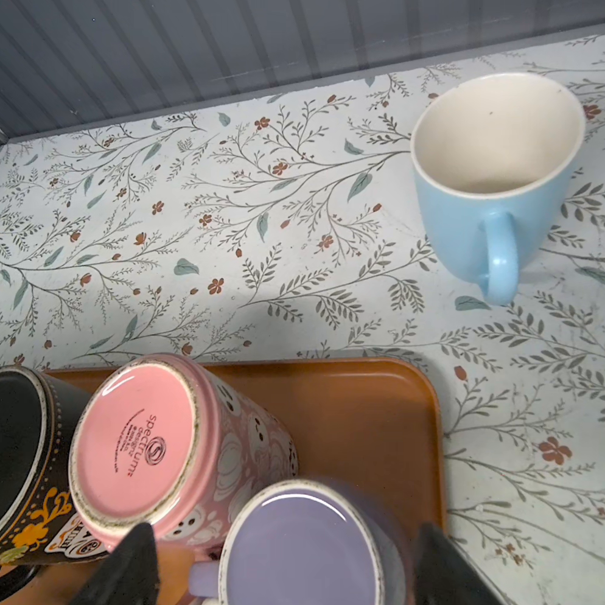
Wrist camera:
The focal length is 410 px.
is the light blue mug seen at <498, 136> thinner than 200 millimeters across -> yes
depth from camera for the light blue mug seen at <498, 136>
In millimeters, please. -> ~254 millimeters
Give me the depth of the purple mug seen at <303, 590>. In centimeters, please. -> ~17.1 centimeters
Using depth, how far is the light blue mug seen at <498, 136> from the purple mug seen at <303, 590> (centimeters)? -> ~25.9 centimeters
